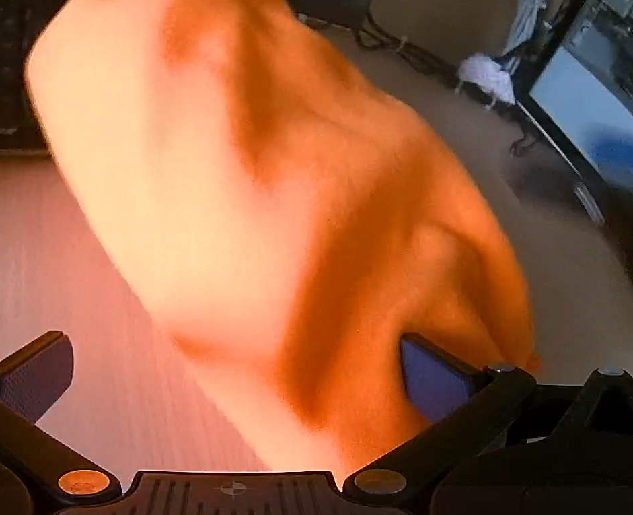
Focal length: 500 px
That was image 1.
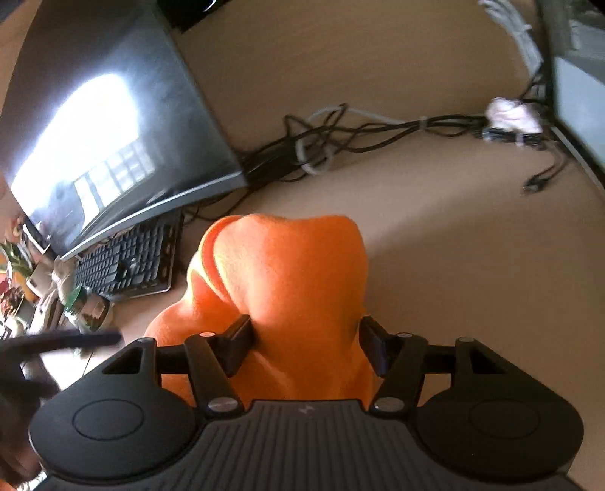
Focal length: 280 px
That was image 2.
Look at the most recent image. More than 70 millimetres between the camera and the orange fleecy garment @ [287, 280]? Yes
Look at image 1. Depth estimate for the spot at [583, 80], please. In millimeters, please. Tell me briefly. Around 509 millimetres.
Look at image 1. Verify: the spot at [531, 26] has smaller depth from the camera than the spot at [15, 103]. No
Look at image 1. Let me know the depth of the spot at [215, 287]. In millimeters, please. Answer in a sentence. I'd estimate 160 millimetres.
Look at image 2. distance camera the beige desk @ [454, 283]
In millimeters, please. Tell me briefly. 205 millimetres from the camera.
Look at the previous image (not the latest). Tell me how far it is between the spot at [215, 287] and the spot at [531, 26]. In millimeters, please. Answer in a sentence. I'd say 596 millimetres.
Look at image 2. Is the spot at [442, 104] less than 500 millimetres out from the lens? Yes
